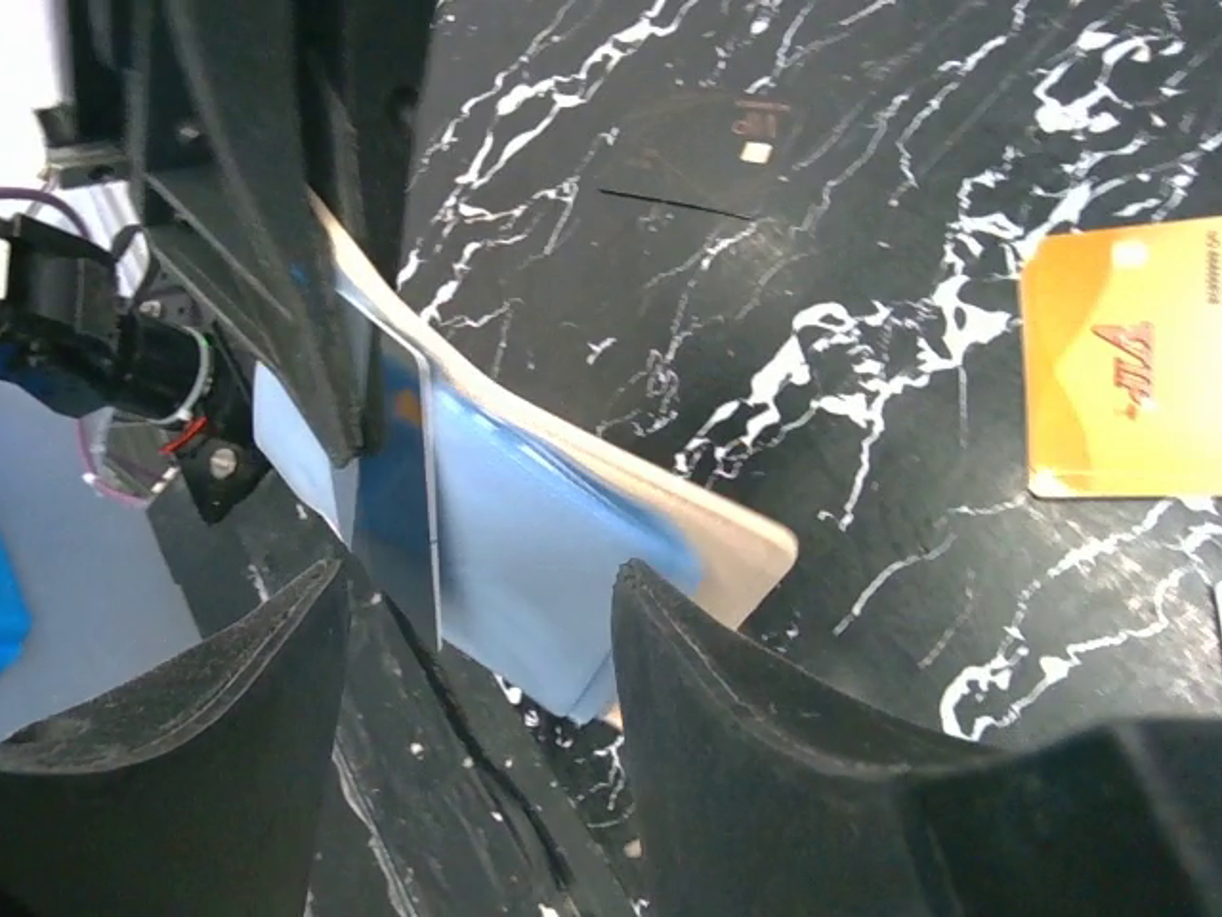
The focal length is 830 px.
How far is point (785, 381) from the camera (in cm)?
33.6
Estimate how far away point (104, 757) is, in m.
0.062
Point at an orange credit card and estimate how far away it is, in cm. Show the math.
Pixel: (1131, 291)
Edge pixels: (1130, 228), (1135, 495)
Size in the image = sqrt((1135 - 1130)^2 + (495 - 228)^2) = 267 px
True size ≈ 9.1 cm
Depth = focal length * true size / size in the image = 830 * 9.1 / 267 = 28.3 cm
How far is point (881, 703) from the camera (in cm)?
29.4
